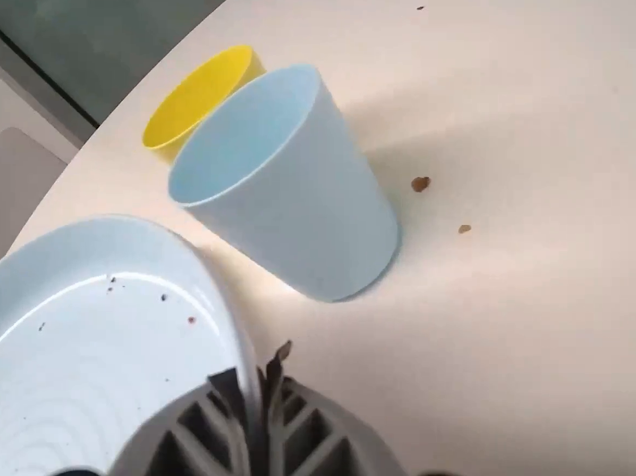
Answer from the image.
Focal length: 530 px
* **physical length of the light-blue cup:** 0.10 m
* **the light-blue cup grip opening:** 0.06 m
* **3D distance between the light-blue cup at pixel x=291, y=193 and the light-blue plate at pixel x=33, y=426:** 0.14 m
